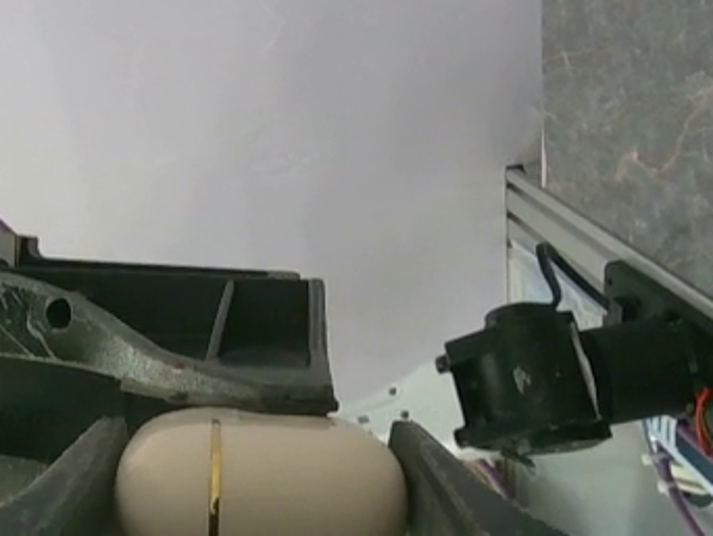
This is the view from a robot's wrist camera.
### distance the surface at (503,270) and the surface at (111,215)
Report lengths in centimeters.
Approximately 39.0 cm

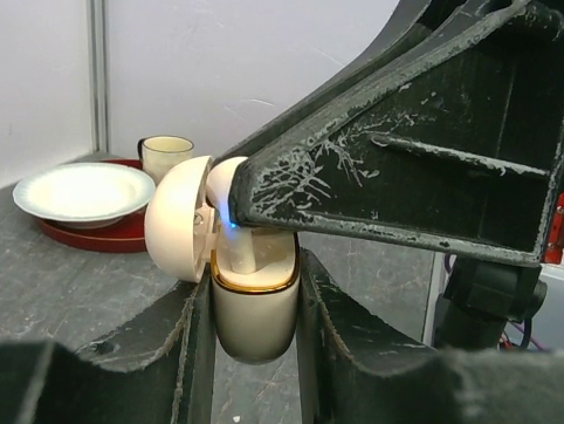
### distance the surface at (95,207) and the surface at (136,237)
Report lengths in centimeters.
Approximately 9.6 cm

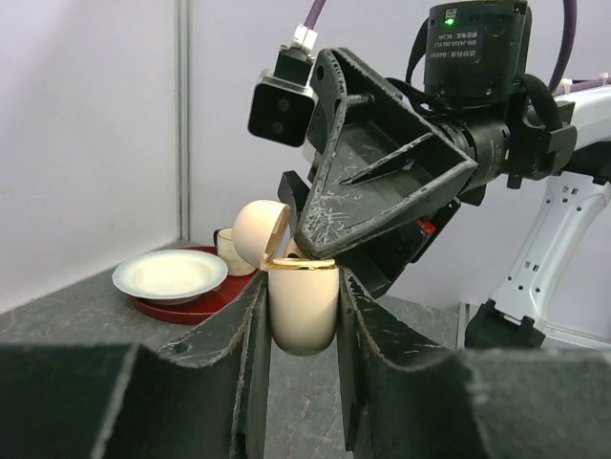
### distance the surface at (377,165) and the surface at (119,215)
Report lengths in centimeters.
Approximately 82.2 cm

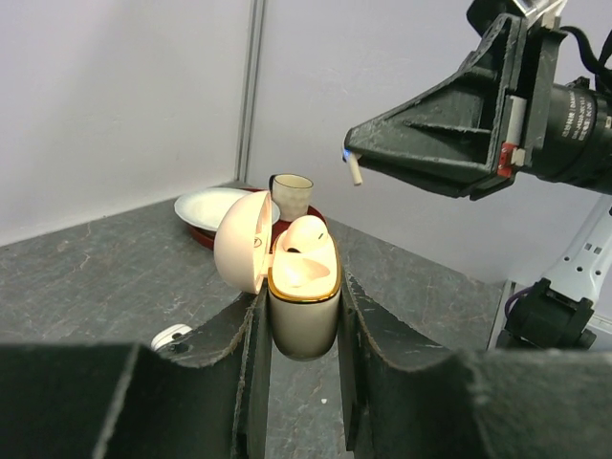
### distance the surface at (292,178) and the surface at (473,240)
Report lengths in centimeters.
Approximately 41.7 cm

